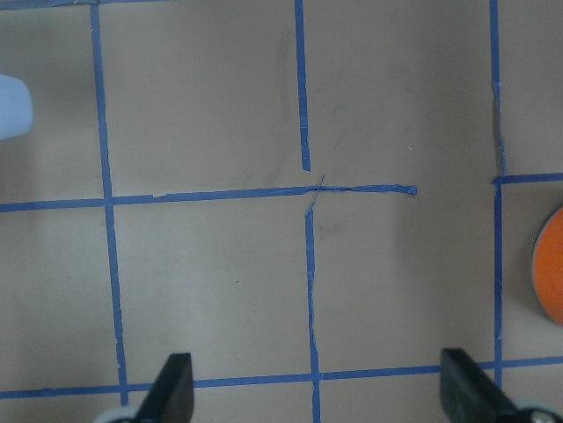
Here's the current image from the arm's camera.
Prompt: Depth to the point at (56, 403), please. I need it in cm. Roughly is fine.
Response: 52

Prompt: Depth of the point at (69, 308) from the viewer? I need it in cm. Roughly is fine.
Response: 51

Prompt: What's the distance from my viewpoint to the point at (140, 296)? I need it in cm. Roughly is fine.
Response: 51

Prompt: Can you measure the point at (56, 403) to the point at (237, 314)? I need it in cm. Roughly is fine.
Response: 26

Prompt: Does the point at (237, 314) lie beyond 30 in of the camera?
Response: no

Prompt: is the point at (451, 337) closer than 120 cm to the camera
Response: yes

